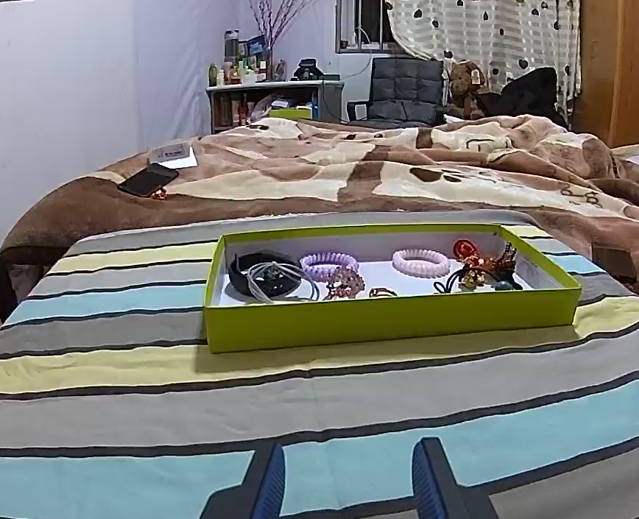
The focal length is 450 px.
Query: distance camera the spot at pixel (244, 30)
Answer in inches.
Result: 110.7 inches
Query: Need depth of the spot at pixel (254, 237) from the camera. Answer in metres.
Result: 0.418 metres
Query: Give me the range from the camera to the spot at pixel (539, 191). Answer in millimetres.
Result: 997 millimetres
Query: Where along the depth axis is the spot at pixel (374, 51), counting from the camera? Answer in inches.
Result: 106.5 inches
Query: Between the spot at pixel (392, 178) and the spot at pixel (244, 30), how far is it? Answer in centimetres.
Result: 238.8 centimetres
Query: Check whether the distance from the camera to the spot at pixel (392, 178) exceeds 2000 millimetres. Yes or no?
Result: no
